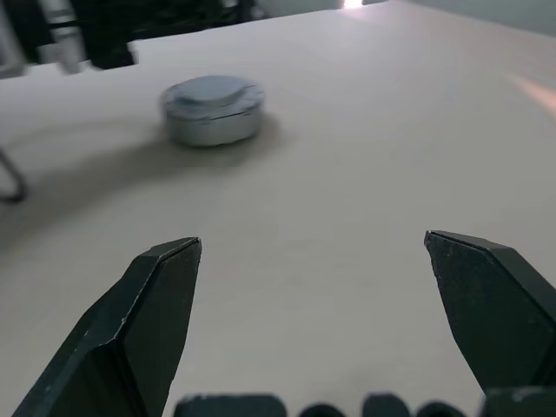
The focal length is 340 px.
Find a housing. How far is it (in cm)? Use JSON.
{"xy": [214, 127], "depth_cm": 32.0}
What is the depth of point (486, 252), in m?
0.077
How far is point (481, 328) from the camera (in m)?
0.077
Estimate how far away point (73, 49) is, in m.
0.229
